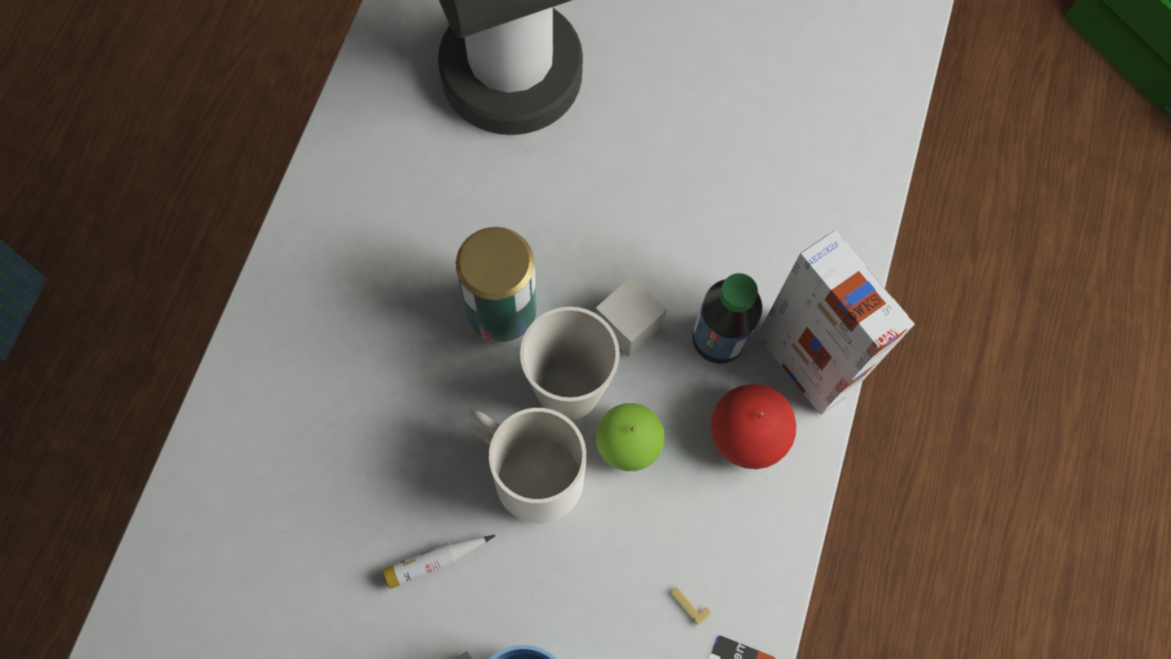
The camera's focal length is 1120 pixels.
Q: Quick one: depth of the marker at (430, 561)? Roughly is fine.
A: 96 cm.
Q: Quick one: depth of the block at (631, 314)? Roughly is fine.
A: 100 cm.
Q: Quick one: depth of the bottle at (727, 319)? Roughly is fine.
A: 95 cm.
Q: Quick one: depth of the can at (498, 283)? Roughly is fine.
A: 93 cm.
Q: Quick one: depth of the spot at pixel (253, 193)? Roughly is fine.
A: 211 cm.
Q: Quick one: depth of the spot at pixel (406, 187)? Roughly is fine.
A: 109 cm.
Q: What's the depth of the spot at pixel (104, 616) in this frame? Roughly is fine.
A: 95 cm.
